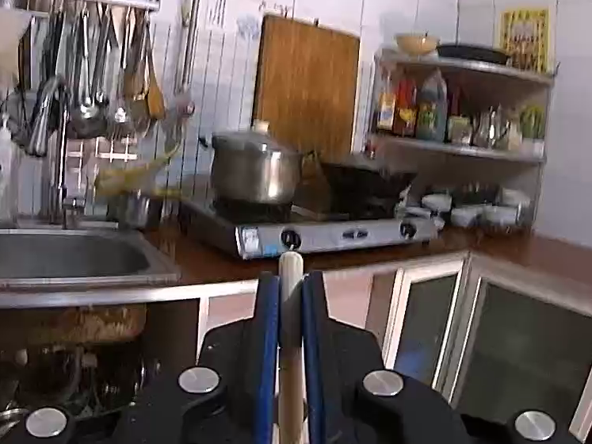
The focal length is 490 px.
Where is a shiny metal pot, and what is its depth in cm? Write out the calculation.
Pixel: (256, 168)
Edge pixels: (210, 174), (303, 156)
Span in the image = sqrt((303 - 210)^2 + (174 - 156)^2) = 95 px
Physical span ≈ 24.8 cm
Distance = focal length * physical span / span in the image = 490 * 24.8 / 95 = 127.9 cm
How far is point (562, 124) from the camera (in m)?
1.771
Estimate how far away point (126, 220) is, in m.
1.330
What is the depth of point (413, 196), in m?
2.048
